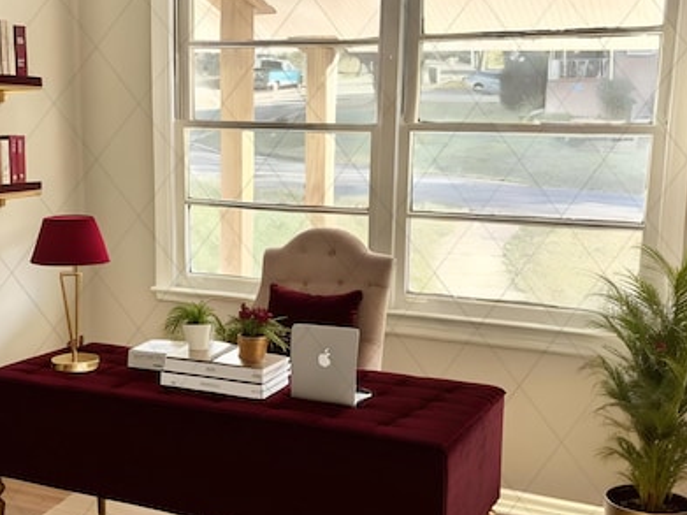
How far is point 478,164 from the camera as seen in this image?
12.4 ft

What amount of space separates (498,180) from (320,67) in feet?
3.16

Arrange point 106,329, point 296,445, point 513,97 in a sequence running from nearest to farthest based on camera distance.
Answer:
point 296,445 → point 513,97 → point 106,329

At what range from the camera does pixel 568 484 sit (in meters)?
3.69

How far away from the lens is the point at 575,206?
12.0 feet

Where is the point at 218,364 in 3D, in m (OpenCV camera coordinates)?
(-0.37, 0.32, 2.61)

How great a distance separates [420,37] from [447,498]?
219 centimetres

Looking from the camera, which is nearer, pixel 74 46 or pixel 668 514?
pixel 668 514

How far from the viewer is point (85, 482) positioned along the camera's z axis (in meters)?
2.68

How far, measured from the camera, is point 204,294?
13.9ft

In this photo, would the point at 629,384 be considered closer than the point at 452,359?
Yes

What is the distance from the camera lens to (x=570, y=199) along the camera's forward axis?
12.0ft

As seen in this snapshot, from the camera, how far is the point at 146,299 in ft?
14.4

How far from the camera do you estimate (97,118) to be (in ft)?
14.3

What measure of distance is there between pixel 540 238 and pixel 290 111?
4.21 ft

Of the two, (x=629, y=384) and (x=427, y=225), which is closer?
(x=629, y=384)

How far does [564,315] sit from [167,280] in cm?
193

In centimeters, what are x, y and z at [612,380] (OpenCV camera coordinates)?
(99, 46, 330)

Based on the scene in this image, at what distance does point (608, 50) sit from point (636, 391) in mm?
1343

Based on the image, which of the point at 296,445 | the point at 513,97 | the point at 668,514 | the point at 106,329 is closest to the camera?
the point at 296,445

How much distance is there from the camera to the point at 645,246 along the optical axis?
11.1 ft

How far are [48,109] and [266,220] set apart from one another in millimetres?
1165

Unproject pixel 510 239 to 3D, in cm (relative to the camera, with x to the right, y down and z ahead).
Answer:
(70, -7, 376)
